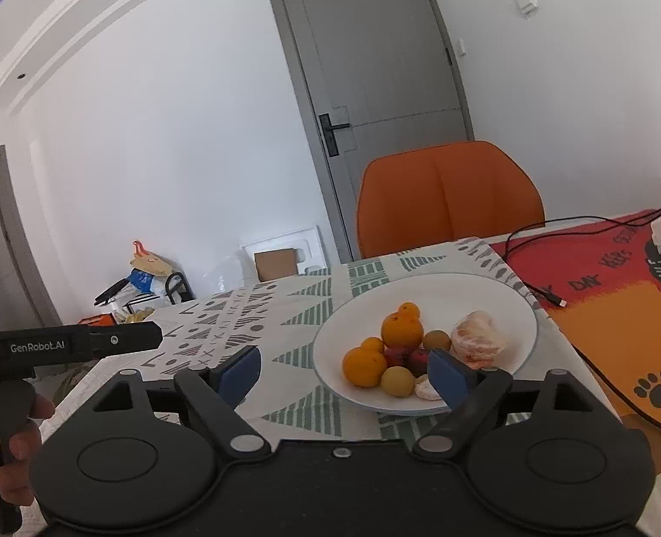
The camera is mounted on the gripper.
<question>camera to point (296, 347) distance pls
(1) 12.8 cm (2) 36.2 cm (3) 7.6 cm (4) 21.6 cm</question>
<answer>(2)</answer>
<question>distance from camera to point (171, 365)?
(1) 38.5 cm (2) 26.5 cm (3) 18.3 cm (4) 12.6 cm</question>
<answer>(1)</answer>
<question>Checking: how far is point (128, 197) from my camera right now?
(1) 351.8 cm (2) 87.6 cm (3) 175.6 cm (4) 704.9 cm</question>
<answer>(3)</answer>
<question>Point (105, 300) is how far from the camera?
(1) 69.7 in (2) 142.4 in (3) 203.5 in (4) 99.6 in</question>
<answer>(1)</answer>
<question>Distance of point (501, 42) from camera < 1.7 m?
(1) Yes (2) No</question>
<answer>(1)</answer>
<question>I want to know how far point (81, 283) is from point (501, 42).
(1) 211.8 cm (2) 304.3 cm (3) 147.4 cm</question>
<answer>(2)</answer>
